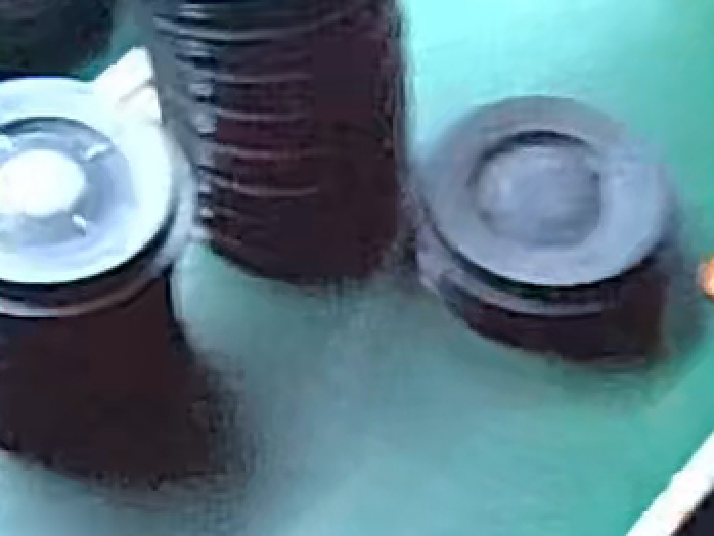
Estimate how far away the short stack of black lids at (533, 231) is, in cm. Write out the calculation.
Edge pixels: (414, 235), (681, 235)
Real span ≈ 13.0 cm
Span in the image = 681 − 414 = 267 px
Focal length ≈ 1500 px
Distance from the camera = focal length × real span / span in the image = 1500 × 13.0 / 267 = 73.0 cm
